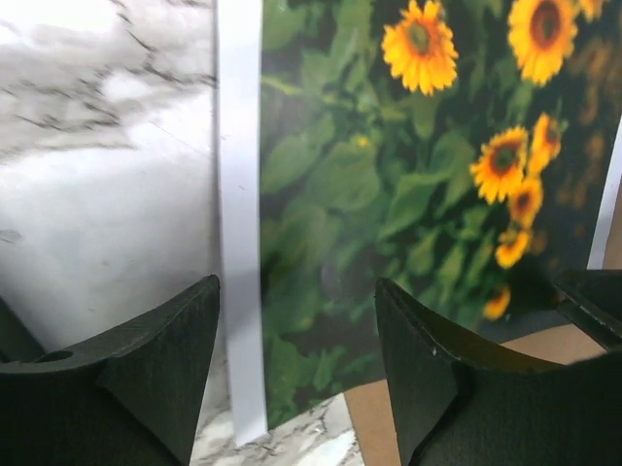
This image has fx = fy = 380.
Find the distance between point (x=7, y=141) and point (x=425, y=181). I need it in m. Round it. Reply in plain English.
=> ~0.17 m
What's the depth to point (x=366, y=130)? I need it in m. Round it. Reply in plain English.
=> Depth: 0.17 m.
What's nearer the camera in this picture, point (x=425, y=181) or point (x=570, y=124)? Reply in plain English.
=> Point (x=425, y=181), it seems.
I want to know how far point (x=291, y=248) is from the camera. I need it in m. Round it. Reply in plain English.
=> About 0.17 m.
